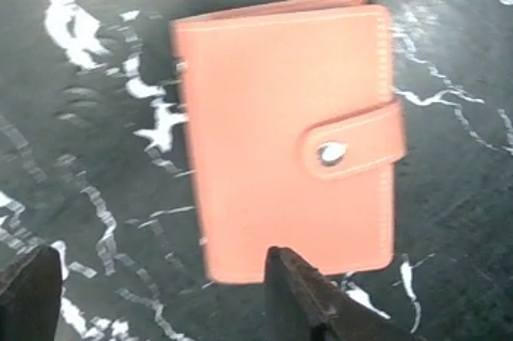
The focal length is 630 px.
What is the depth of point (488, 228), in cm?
26.9
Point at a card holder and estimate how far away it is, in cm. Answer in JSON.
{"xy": [296, 126], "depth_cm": 23.9}
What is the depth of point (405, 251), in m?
0.27
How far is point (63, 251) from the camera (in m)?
0.28
